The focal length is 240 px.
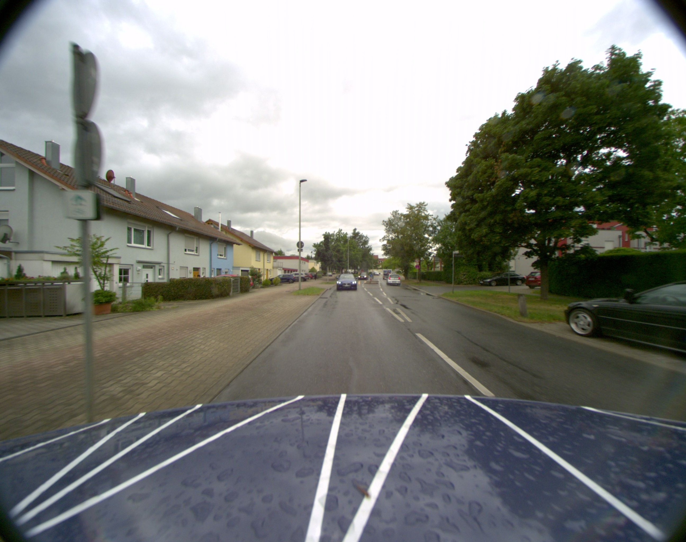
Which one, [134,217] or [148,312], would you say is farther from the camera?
[134,217]

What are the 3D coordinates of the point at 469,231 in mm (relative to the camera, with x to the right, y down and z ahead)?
(5947, -1989, 11494)

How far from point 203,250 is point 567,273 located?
1082 inches

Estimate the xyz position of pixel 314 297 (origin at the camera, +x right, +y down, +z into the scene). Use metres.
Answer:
(-1.88, 1.51, 15.29)

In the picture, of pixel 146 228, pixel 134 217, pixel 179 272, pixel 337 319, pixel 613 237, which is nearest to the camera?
pixel 337 319

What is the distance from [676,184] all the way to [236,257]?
36310mm

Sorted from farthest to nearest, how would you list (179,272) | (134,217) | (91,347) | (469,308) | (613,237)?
(613,237) → (179,272) → (134,217) → (469,308) → (91,347)

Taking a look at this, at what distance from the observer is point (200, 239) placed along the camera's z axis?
21508mm

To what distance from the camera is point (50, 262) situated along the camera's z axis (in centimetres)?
990

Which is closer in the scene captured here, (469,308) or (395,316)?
(395,316)

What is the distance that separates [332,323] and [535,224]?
9732 mm

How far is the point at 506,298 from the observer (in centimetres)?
1330

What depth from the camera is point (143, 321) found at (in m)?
7.74

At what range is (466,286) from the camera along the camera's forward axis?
24.1 m

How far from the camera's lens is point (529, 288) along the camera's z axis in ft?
66.1

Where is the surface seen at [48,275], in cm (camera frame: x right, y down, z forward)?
(-1211, 5, 985)

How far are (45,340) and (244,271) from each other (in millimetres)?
24428

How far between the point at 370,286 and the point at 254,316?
17.9 metres

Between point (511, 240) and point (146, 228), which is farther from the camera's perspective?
point (146, 228)

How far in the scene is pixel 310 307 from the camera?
11.3m

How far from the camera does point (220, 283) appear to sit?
1325 cm

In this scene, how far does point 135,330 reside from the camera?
6602 mm

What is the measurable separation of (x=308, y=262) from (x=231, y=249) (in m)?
49.9
